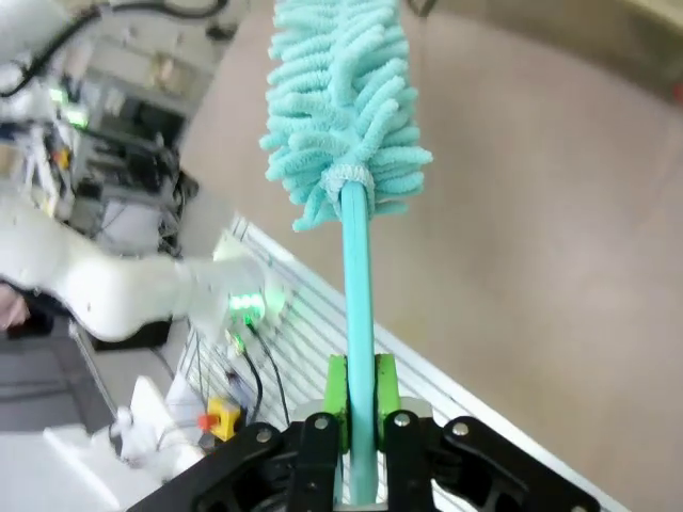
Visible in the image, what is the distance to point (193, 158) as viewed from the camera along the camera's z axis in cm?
79.3

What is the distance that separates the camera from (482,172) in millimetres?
411

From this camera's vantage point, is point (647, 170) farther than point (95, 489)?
No

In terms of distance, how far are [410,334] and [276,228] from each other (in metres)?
0.27

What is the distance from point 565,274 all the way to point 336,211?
0.31 meters

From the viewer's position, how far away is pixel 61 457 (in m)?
0.67

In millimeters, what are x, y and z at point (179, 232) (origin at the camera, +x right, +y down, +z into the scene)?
(-966, -223, 2384)

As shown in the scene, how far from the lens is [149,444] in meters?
0.76

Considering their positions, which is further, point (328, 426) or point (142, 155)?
point (142, 155)

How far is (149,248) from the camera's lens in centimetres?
232.3

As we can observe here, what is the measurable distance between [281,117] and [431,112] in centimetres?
35.7

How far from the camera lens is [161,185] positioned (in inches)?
88.39

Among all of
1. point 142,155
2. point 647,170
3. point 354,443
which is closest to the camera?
point 354,443

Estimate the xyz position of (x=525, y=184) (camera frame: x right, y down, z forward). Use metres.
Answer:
(0.211, -0.089, 0.379)

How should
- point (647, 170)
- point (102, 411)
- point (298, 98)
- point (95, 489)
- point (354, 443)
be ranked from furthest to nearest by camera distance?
point (102, 411)
point (95, 489)
point (647, 170)
point (298, 98)
point (354, 443)

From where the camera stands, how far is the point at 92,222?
200.9 cm

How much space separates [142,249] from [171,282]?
6.454ft

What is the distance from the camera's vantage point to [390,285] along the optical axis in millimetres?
486

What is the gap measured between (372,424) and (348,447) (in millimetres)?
11

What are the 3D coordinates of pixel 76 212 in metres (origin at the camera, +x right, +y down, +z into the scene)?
(-1.477, -0.314, 1.929)

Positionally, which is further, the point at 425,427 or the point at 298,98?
the point at 298,98

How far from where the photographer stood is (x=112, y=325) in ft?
1.59

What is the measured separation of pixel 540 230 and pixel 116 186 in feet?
7.53
